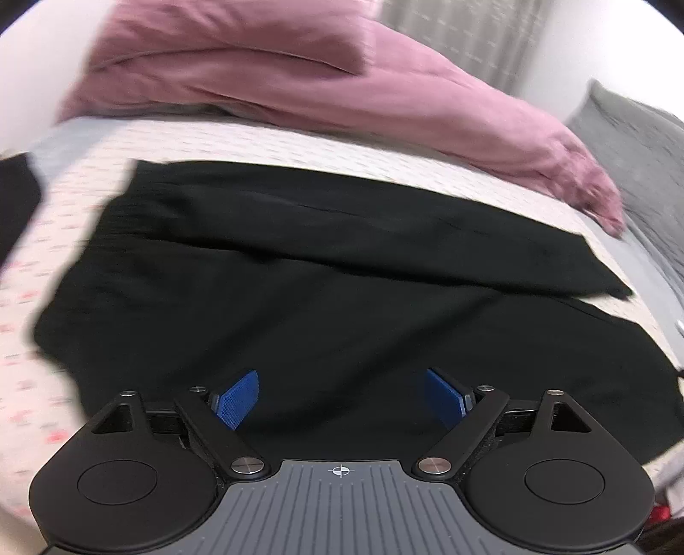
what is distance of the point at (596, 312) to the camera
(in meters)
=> approx. 0.38 m
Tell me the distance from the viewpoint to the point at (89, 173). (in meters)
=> approx. 0.32 m
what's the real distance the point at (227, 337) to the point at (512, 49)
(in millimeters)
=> approx. 2667 mm
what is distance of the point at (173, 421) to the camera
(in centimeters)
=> approx. 8 cm
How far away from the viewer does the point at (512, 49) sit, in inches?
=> approx. 63 in
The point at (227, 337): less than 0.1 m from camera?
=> no
